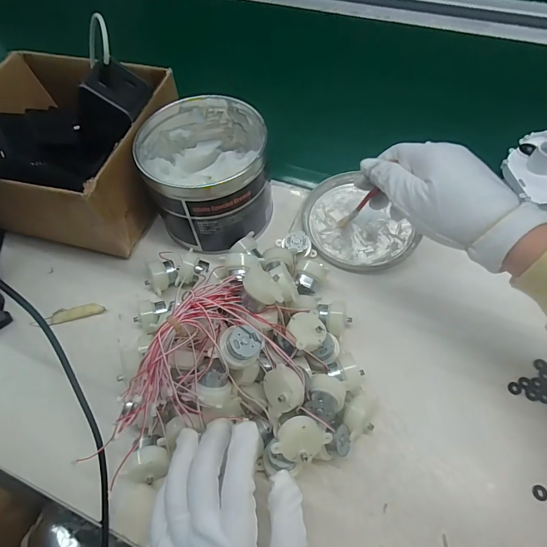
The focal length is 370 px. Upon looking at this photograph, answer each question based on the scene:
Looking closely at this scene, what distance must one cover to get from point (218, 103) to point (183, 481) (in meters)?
0.360

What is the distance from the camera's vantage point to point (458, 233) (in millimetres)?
274

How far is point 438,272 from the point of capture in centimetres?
38.3

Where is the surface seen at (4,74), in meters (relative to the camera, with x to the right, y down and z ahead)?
(-0.308, -0.226, 0.427)

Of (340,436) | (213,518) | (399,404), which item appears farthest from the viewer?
(399,404)

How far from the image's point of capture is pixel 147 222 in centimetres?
42.1

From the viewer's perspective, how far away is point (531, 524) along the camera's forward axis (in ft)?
0.896

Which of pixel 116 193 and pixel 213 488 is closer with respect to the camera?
pixel 213 488

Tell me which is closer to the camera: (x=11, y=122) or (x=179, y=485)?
(x=179, y=485)

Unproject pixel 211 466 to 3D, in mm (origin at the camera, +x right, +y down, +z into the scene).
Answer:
(-45, 139, 259)

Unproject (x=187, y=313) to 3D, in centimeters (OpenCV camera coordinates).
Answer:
(-6.3, 3.0, 26.9)

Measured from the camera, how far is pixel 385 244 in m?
0.409

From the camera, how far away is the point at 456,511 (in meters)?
0.279

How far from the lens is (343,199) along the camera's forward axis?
442mm

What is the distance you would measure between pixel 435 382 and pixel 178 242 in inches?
11.66

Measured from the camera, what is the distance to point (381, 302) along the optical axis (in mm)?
367

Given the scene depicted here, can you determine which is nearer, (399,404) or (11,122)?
(399,404)

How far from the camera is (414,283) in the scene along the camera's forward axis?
0.377 meters

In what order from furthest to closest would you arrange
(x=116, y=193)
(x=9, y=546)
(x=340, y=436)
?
1. (x=9, y=546)
2. (x=116, y=193)
3. (x=340, y=436)

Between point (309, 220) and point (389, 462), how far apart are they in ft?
0.847

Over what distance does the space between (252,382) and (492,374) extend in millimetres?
214

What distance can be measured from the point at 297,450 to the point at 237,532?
0.065 metres

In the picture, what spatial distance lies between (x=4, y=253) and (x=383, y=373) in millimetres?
437
